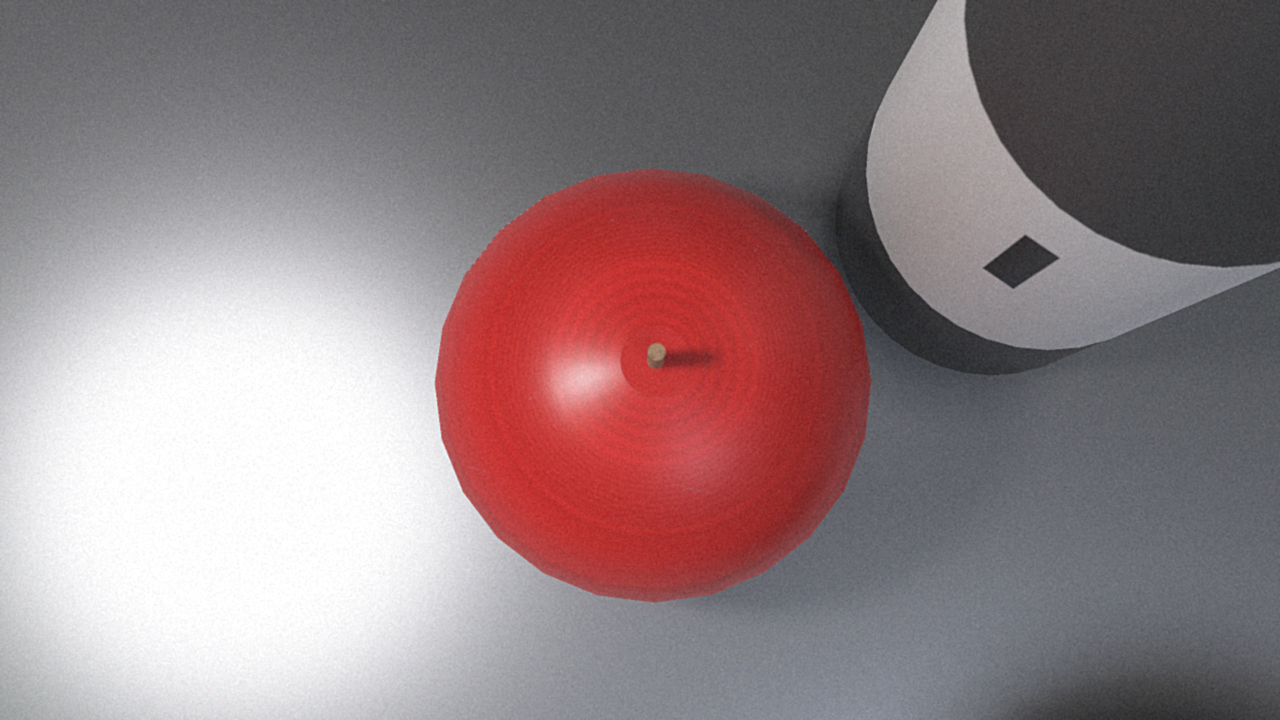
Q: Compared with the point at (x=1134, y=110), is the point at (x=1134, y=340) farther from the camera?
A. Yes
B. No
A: A
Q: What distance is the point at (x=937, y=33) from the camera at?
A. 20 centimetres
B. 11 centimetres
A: A
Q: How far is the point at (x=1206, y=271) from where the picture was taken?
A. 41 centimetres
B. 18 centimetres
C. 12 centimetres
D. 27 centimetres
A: B
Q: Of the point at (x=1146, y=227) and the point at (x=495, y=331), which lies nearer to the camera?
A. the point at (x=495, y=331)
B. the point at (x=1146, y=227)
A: B
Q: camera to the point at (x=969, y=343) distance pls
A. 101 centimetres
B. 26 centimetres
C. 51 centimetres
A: B
